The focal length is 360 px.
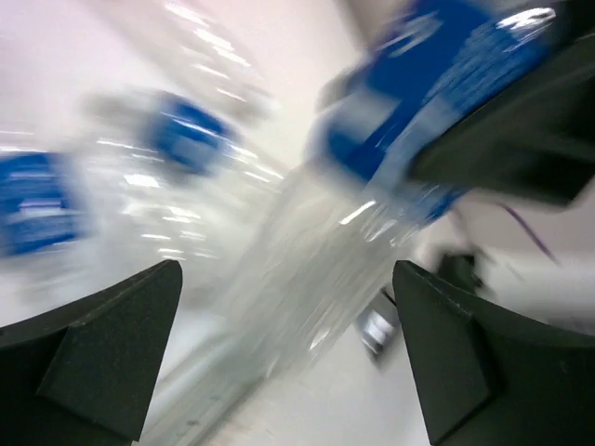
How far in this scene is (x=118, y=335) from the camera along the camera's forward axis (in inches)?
3.91

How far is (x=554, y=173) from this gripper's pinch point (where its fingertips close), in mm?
121

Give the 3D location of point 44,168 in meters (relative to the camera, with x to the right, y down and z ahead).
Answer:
(-0.190, -0.044, 0.267)

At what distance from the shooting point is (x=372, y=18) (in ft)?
2.37

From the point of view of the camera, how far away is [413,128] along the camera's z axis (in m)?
0.14

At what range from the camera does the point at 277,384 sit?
16.86 inches

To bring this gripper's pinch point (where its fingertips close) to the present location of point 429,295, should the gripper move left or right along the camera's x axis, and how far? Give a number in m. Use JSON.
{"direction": "right", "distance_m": 0.044}

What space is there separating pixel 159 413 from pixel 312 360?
0.646 ft

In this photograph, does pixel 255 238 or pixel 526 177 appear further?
pixel 255 238

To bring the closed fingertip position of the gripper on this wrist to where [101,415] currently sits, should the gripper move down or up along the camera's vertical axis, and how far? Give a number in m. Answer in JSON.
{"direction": "down", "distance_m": 0.031}

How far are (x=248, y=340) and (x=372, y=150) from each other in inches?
12.68

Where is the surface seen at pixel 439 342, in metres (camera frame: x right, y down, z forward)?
(0.039, 0.032, 0.101)

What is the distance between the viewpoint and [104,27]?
14.65 inches

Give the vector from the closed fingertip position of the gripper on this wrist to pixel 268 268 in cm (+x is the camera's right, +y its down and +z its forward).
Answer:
(-3.4, 3.3, 30.4)

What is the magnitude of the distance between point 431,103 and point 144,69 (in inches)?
14.26

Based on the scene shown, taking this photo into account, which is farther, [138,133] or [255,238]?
[255,238]

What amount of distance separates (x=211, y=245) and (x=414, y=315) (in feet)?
1.03

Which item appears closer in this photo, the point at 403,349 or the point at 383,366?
the point at 383,366

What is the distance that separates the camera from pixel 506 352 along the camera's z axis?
0.07 meters

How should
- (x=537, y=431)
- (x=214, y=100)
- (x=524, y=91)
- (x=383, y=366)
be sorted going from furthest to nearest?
(x=383, y=366) > (x=214, y=100) > (x=524, y=91) > (x=537, y=431)

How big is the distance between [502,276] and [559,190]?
352 millimetres

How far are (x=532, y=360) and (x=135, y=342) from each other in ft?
0.34

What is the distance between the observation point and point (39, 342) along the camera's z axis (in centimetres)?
7.0

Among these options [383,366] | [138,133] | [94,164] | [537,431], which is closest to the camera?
[537,431]

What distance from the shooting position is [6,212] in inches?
9.91

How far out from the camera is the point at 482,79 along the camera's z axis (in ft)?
0.42

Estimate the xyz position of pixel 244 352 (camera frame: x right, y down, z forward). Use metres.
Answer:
(-0.062, 0.141, 0.410)
